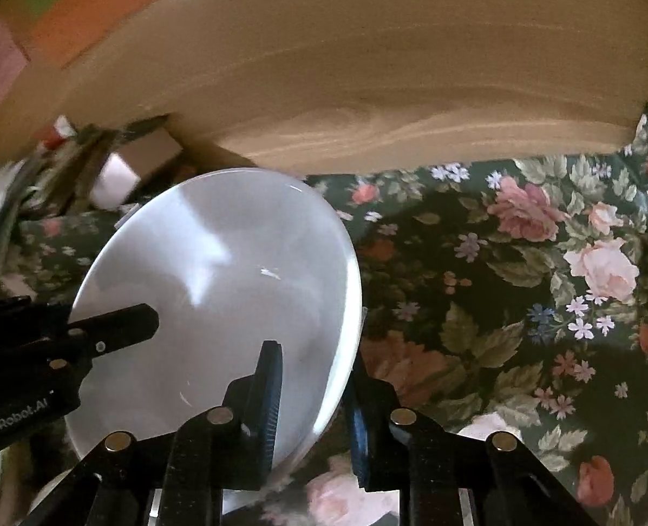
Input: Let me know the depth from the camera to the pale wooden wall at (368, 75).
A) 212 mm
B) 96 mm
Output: A) 212 mm
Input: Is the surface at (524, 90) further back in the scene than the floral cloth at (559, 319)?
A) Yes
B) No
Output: A) Yes
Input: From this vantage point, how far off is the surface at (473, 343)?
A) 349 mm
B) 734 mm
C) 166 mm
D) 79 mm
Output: C) 166 mm
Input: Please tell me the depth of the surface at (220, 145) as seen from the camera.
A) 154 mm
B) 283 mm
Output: B) 283 mm
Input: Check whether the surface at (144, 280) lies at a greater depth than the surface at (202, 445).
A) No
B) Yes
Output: B) Yes
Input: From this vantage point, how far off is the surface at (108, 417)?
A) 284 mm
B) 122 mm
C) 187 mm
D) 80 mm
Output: B) 122 mm
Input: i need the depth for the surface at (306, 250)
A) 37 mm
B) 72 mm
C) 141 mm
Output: C) 141 mm
